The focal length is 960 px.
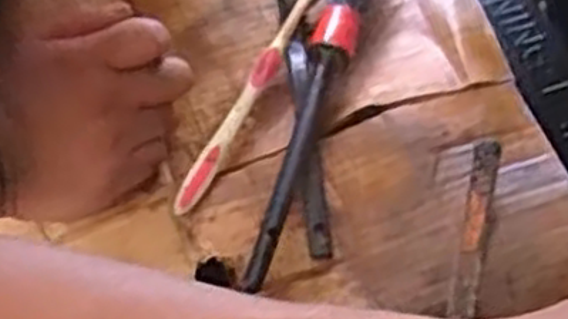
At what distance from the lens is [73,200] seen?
0.513 metres

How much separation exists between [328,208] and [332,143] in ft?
0.123

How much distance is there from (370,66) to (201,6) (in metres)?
0.110

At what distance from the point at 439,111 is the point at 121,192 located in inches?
6.97

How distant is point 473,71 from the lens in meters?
0.539

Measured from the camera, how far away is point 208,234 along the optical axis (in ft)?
1.656

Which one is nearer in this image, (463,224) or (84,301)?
(84,301)

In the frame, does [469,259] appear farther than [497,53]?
No

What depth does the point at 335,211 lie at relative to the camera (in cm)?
50.5

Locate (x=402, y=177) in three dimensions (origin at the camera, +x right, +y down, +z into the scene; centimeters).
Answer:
(6.1, 0.9, 50.5)

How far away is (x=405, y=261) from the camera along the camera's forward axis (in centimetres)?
48.7

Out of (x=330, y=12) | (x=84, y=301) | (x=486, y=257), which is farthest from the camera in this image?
(x=330, y=12)

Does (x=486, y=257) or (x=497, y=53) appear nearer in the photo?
(x=486, y=257)

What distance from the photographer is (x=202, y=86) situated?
1.829 ft

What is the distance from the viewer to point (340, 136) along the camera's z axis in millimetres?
521

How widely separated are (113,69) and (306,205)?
0.125 m

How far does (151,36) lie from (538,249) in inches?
8.74

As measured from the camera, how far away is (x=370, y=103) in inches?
20.81

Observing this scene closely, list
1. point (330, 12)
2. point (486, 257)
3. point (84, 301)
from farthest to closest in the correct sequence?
point (330, 12), point (486, 257), point (84, 301)

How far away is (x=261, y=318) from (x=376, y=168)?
0.552 feet

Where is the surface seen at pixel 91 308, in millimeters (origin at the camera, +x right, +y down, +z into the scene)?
(-68, 53, 336)

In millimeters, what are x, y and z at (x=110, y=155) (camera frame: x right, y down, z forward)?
(-94, -2, 514)

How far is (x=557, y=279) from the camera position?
1.556ft
